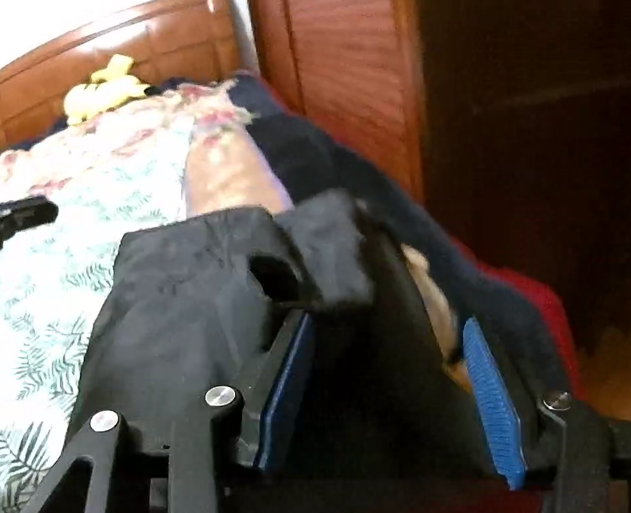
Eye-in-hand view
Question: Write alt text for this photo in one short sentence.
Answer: A gripper with blue pads is held close to black fabric on a bed, with a yellow plush toy near the headboard.

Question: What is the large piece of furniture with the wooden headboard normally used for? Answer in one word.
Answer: Sleeping

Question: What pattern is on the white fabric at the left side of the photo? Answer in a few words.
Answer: Green fern-like leaves

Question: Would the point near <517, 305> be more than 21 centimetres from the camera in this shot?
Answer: Yep

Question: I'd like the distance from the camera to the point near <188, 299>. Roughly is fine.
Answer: 29 centimetres

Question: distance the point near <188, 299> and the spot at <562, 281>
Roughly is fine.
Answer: 71 centimetres

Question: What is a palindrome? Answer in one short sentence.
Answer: A palindrome is a word or phrase that reads the same forwards and backwards.

